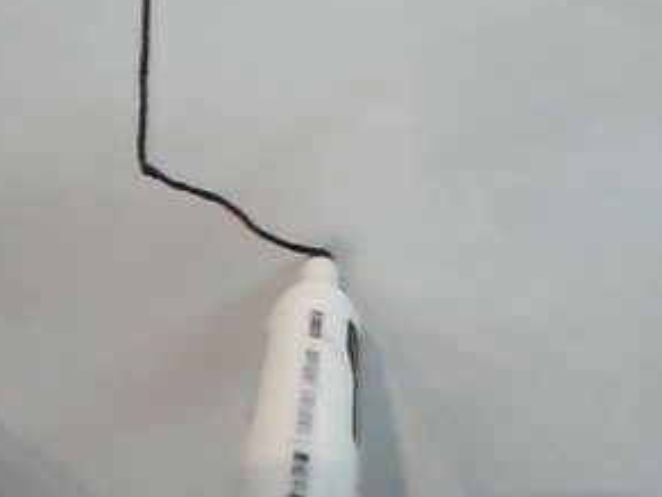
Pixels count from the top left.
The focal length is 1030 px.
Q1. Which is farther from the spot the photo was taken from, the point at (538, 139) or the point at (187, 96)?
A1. point at (187, 96)

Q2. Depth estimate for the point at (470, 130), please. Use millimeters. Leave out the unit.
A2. 155

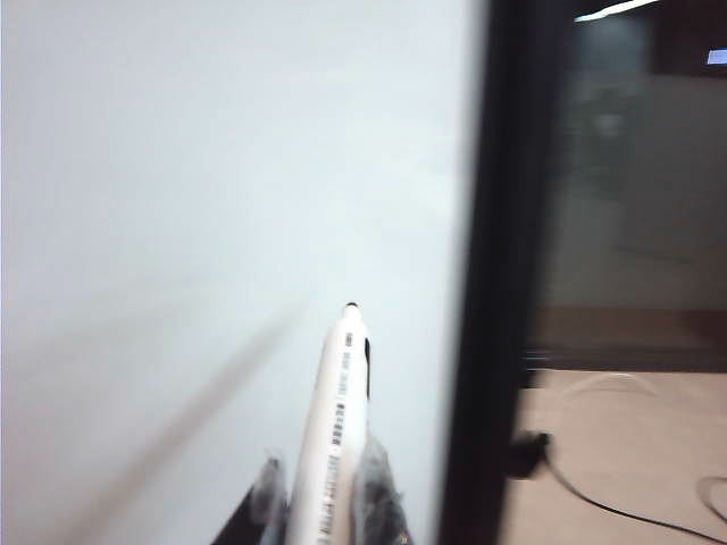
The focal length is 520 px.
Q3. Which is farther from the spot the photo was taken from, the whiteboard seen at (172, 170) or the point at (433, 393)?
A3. point at (433, 393)

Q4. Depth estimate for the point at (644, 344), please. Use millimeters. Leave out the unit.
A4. 2178

